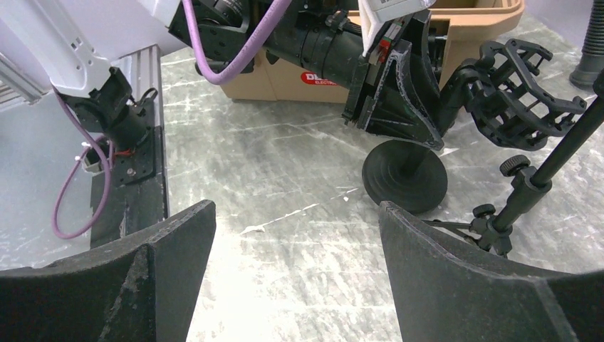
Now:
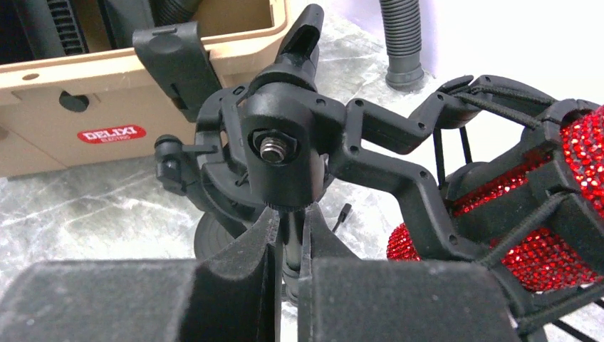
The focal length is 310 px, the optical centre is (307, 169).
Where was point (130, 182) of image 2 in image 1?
[322, 120]
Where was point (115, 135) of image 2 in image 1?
[326, 80]
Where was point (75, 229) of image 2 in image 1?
[278, 145]
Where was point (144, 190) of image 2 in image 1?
[332, 128]
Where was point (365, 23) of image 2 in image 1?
[554, 23]
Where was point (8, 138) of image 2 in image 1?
[256, 70]
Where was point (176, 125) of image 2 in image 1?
hidden
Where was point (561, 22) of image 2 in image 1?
out of view
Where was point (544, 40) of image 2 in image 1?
out of view
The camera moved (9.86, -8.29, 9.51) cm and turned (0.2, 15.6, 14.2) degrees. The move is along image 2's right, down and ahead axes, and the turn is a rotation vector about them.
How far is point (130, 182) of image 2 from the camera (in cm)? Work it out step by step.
Same point in image 1: (322, 120)
Lens distortion: small
With the camera's turn undone = (322, 120) rotated by (-0.2, -15.6, -14.2) degrees = (224, 128)
Disparity in x = 224 - 130 = 94 px
Pixels from centre = 224 - 307 = -83 px
Depth = (focal length * move right - pixels from centre * move ahead) / disparity = (310 * 9.86 - (-83) * 9.51) / 94 = (3056.6 - (-789.33)) / 94 = 3845.93 / 94 = 40.9 cm
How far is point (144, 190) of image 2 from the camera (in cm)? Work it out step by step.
Same point in image 1: (332, 128)
Lens distortion: small
With the camera's turn undone = (332, 128) rotated by (-0.2, -15.6, -14.2) degrees = (237, 134)
Disparity in x = 237 - 144 = 93 px
Pixels from centre = 237 - 307 = -70 px
Depth = (focal length * move right - pixels from centre * move ahead) / disparity = (310 * 9.86 - (-70) * 9.51) / 93 = (3056.6 - (-665.7)) / 93 = 3722.3 / 93 = 40.0 cm
